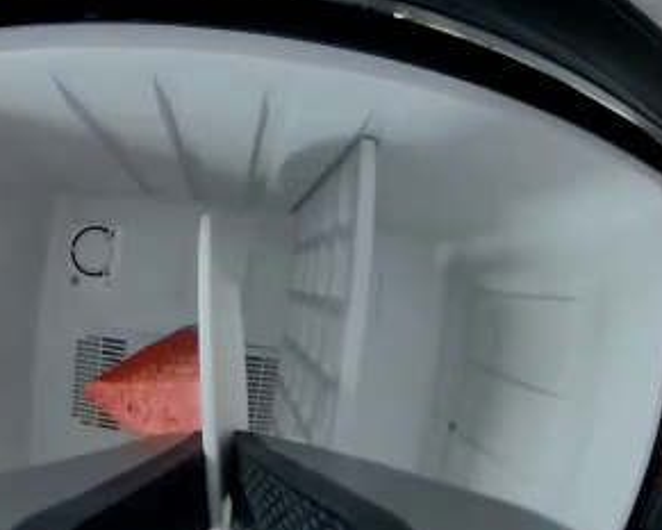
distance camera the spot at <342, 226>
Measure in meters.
0.170 meters.

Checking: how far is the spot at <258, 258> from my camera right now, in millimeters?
296 millimeters.

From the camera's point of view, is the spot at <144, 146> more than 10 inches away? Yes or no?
No.

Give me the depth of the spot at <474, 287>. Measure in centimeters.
31.3 centimeters.

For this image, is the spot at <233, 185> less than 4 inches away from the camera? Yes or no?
No.

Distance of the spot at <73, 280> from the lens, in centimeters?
24.5 centimeters.

